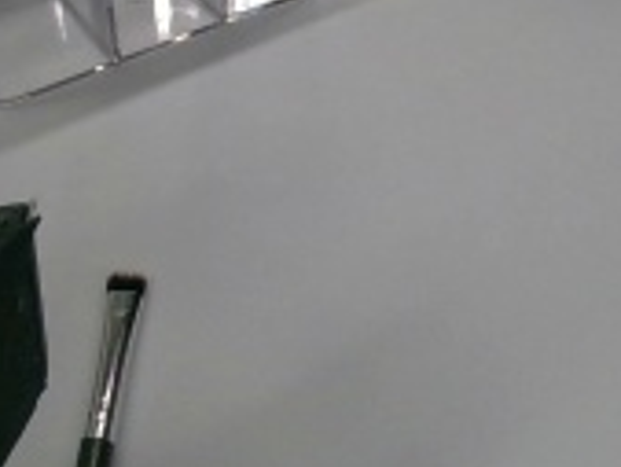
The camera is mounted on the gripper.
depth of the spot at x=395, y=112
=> Roughly 10.2 inches
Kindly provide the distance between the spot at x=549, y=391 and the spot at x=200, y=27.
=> Roughly 6.5 inches
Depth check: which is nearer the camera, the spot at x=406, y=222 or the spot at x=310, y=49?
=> The spot at x=406, y=222
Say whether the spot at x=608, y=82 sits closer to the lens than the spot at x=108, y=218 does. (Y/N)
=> N
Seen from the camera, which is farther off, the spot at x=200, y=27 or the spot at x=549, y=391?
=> The spot at x=200, y=27
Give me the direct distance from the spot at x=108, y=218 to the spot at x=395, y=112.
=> Roughly 3.9 inches
